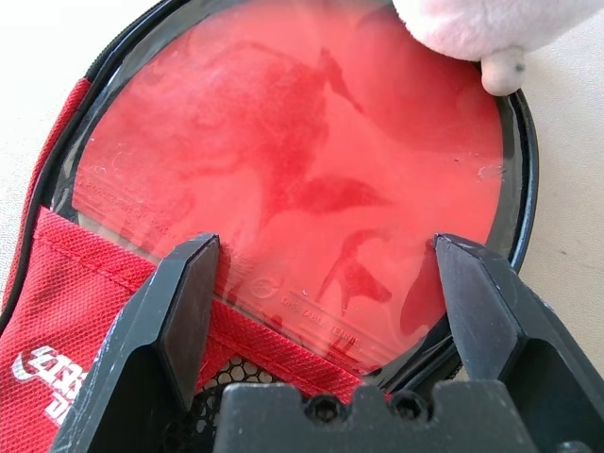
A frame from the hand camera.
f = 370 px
(1) checking depth order, the spot at pixel (534,360) or the spot at pixel (352,258) nearer the camera? Reply in plain English.
Solution: Pretty sure it's the spot at pixel (534,360).
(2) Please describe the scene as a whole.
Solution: A round item with a black rim, red fabric and a glossy clear covering over a red surface lies on a pale surface. Part of a whitish plush toy overlaps its upper right edge. Two dark gripper fingers extend into view from the bottom of the photo.
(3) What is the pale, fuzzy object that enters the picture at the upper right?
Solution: Part of a plush toy.
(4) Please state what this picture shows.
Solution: The picture shows a dark gripper positioned over a round, black-rimmed red item with a glossy clear covering, with part of a pale plush toy at the upper right.
(5) How much farther from the viewer is the spot at pixel (380,79) than the spot at pixel (171,332)? Reply in plain English.
Solution: Something like 8.6 cm.
(6) depth check: the spot at pixel (465,301) vs the spot at pixel (302,159), which is farther
Reply in plain English.
Solution: The spot at pixel (302,159), I'd say.
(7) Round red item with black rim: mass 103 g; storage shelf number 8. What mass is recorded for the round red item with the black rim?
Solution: The recorded mass of the round red item is 103 g.
